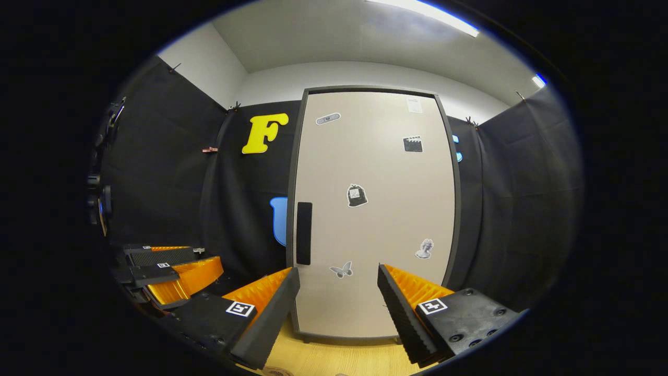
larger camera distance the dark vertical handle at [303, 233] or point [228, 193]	point [228, 193]
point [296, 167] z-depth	38cm
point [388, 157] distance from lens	35cm
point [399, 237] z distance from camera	33cm
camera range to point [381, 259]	33cm
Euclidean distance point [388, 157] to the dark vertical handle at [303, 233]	27cm
